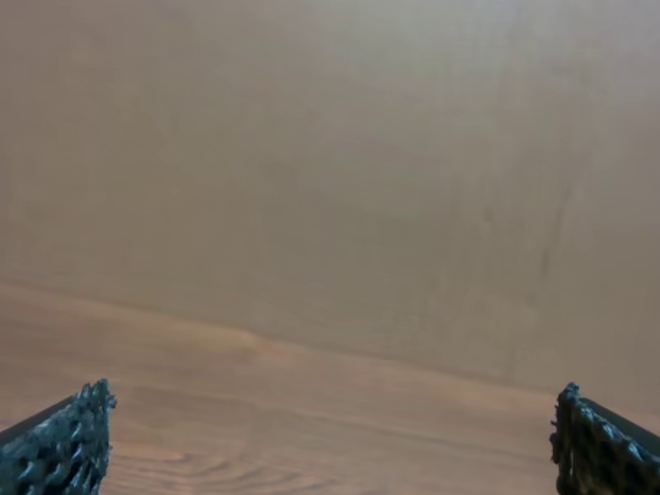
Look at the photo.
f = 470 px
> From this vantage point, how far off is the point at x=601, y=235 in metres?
0.638 metres.
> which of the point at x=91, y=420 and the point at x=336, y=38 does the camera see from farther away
The point at x=336, y=38.
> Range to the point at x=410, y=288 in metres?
0.655 metres.
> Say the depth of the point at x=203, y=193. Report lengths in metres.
0.626 metres.
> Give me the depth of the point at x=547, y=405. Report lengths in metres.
0.645 metres.
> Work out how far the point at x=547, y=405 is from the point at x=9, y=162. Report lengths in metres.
0.796 metres.
